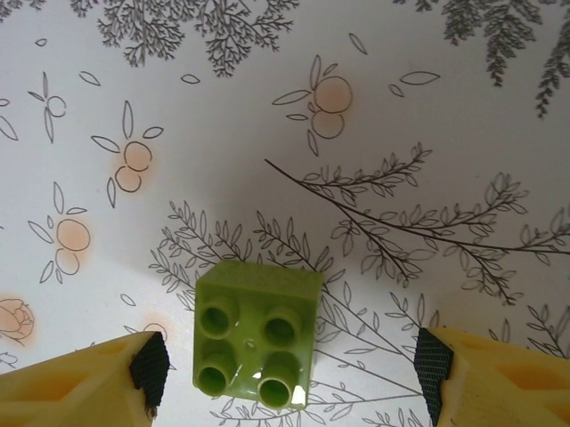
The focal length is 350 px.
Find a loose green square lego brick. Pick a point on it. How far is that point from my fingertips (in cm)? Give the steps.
Where the fingertips would meet: pixel (292, 345), depth ~ 9.3 cm
Loose green square lego brick: pixel (259, 334), depth ~ 8.6 cm
Ahead = object depth - fingertip depth = 8.6 - 9.3 = -0.7 cm
Right of the fingertips ~ -0.8 cm
Down from the fingertips ~ -0.6 cm
Distance = sqrt(ahead**2 + right**2 + down**2) = sqrt((-0.7)**2 + (-0.8)**2 + (-0.6)**2) = 1.2 cm
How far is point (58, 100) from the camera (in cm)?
10.9
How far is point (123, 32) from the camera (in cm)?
10.1
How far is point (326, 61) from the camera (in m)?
0.09
